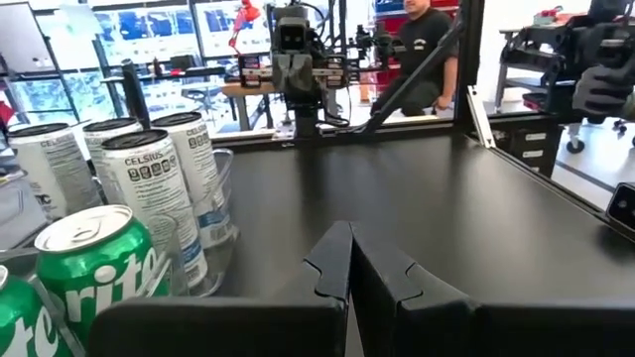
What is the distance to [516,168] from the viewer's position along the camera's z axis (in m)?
0.473

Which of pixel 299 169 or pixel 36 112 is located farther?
pixel 36 112

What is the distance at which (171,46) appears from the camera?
320.5 cm

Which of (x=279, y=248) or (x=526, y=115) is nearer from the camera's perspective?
(x=279, y=248)

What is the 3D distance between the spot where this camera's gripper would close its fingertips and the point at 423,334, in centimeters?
6.1

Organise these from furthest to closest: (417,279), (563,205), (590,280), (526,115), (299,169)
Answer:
(526,115)
(299,169)
(563,205)
(590,280)
(417,279)

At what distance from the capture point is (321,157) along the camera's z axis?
573 millimetres

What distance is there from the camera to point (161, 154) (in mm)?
271

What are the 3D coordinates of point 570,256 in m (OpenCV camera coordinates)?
(0.240, 0.072, 0.306)

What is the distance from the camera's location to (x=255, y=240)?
374 mm

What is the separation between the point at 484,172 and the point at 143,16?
3.646 metres

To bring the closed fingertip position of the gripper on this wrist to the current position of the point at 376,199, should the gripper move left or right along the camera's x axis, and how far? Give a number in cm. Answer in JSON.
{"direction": "right", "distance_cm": 6.5}

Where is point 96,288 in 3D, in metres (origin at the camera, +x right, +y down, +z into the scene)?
(-0.144, 0.068, 0.204)

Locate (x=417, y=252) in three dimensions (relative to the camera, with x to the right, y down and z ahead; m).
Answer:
(0.100, 0.073, 0.332)

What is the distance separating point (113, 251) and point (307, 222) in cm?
22.3

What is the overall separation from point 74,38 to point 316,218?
155.45 inches

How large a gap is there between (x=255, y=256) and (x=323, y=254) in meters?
0.289

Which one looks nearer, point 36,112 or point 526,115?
point 526,115

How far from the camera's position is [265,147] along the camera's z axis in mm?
650

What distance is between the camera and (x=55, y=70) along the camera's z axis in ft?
10.562

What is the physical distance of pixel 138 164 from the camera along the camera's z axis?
261 mm

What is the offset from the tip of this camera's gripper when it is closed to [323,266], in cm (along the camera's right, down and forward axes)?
(-0.9, 0.0, -3.8)

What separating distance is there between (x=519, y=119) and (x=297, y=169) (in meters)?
0.507

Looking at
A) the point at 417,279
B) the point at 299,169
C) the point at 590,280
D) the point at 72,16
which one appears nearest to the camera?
the point at 417,279

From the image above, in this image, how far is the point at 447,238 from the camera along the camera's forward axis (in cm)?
34.7

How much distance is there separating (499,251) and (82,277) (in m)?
0.351

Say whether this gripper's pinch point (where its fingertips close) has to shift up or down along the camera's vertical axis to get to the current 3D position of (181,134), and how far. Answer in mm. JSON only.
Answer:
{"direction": "up", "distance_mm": 64}
